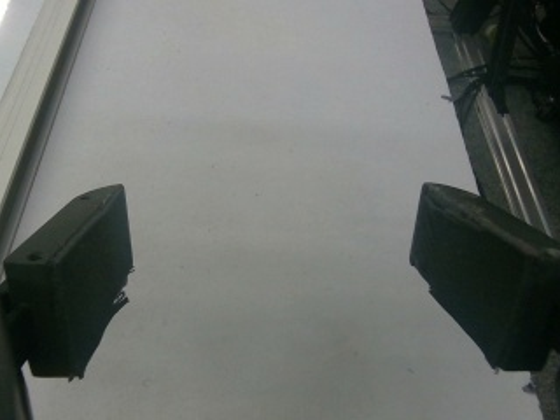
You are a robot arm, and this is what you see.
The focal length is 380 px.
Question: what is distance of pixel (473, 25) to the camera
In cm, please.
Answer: 136.1

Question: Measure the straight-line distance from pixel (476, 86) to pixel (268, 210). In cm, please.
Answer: 128.1

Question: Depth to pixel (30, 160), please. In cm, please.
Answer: 14.1

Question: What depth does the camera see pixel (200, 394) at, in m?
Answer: 0.115

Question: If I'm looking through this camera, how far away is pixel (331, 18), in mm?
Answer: 212

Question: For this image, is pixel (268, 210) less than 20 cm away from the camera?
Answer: Yes.

